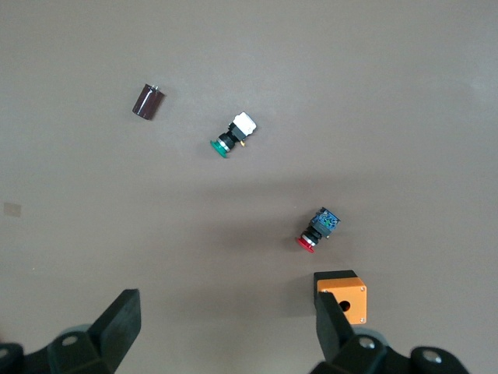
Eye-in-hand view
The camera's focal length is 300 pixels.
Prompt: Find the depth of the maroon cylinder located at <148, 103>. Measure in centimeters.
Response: 49

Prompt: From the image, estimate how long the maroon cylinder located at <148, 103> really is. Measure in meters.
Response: 0.05

